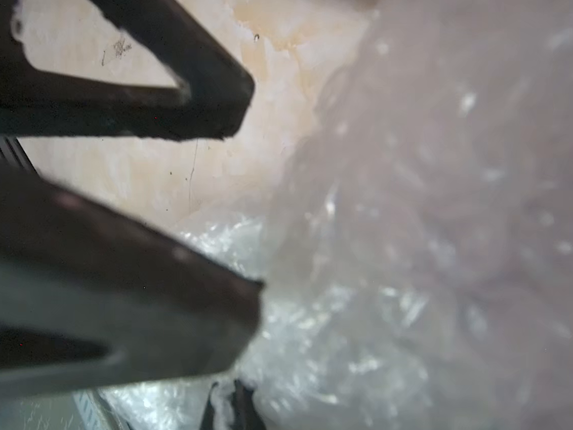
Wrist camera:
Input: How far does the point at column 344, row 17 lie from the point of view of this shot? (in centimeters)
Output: 15.9cm.
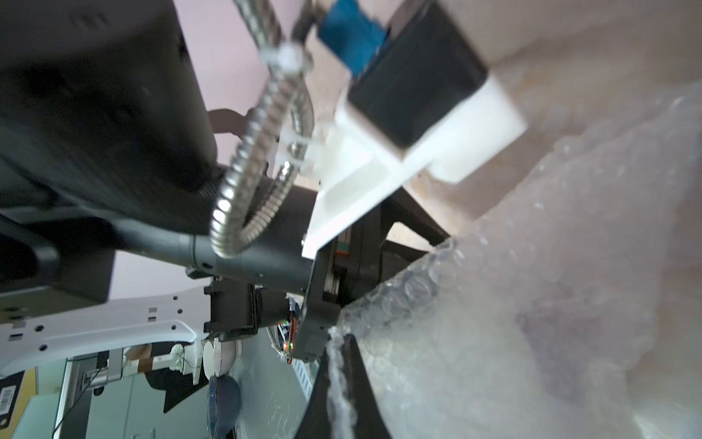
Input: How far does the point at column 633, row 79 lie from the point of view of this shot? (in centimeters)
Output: 13.9cm.
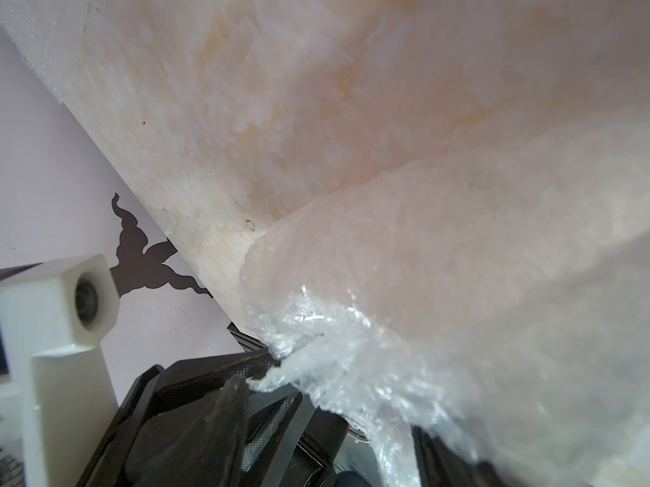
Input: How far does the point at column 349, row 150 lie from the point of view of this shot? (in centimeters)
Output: 14.9cm.
